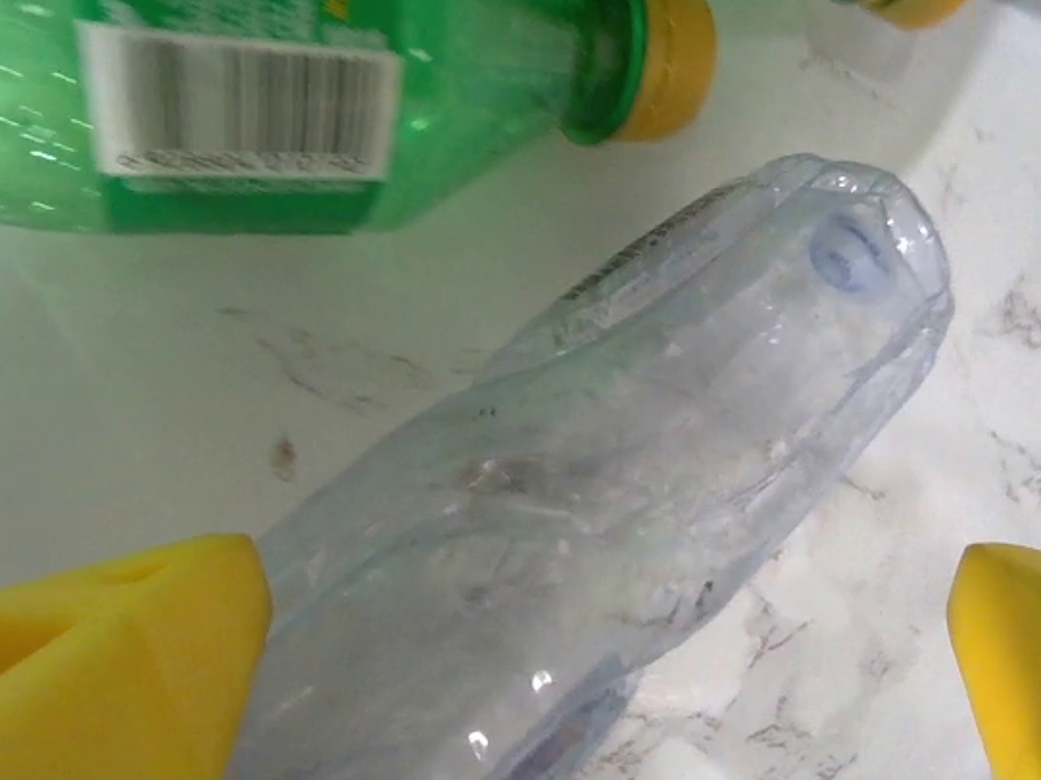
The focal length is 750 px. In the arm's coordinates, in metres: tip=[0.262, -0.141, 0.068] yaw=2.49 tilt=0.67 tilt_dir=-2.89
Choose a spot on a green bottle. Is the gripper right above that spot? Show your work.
Green bottle: at (229, 58)
Going straight down, the gripper lands at: (488, 499)
Error right in the image ≈ -0.044 m
Error up in the image ≈ 0.059 m
Image right, in the arm's axes = (cos(yaw), sin(yaw)) = (cos(2.49), sin(2.49)) = (-0.795, 0.606)
Image up, in the arm's axes = (-sin(yaw), cos(yaw)) = (-0.606, -0.795)
Move = error right × image right + error up × image up = -0.044 × (-0.795, 0.606) + 0.059 × (-0.606, -0.795) = (-0.001, -0.074) m
Target = tip + move = (0.262, -0.141) + (-0.001, -0.074) = (0.261, -0.215) m
Length of the move = √((-0.001)² + (-0.074)²) = 0.074 m
Lined up (within 0.02 m)? 0.074 ≥ 0.02, so no
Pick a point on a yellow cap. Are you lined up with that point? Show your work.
Yellow cap: at (682, 41)
Going straight down, the gripper lands at: (488, 499)
Error right in the image ≈ 0.024 m
Error up in the image ≈ 0.081 m
Image right, in the arm's axes = (cos(yaw), sin(yaw)) = (cos(2.49), sin(2.49)) = (-0.795, 0.606)
Image up, in the arm's axes = (-sin(yaw), cos(yaw)) = (-0.606, -0.795)
Move = error right × image right + error up × image up = 0.024 × (-0.795, 0.606) + 0.081 × (-0.606, -0.795) = (-0.068, -0.050) m
Target = tip + move = (0.262, -0.141) + (-0.068, -0.050) = (0.194, -0.191) m
Length of the move = √((-0.068)² + (-0.050)²) = 0.084 m
Lined up (within 0.02 m)? 0.084 ≥ 0.02, so no
